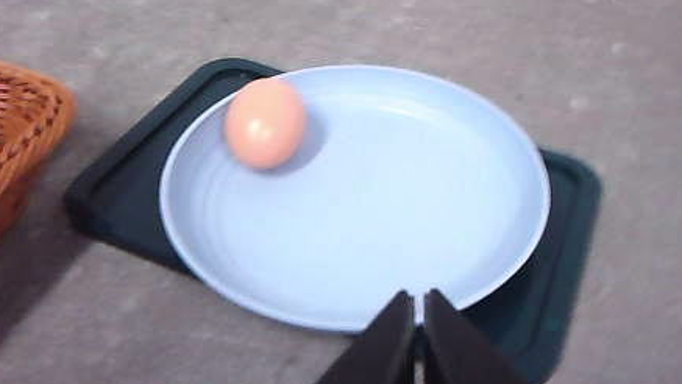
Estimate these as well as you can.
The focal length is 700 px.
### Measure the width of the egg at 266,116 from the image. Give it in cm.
4.4

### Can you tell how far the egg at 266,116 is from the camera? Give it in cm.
38.4

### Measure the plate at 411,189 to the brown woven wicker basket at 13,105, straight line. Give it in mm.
214

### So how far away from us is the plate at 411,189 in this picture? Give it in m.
0.400

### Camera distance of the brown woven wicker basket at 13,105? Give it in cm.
36.8

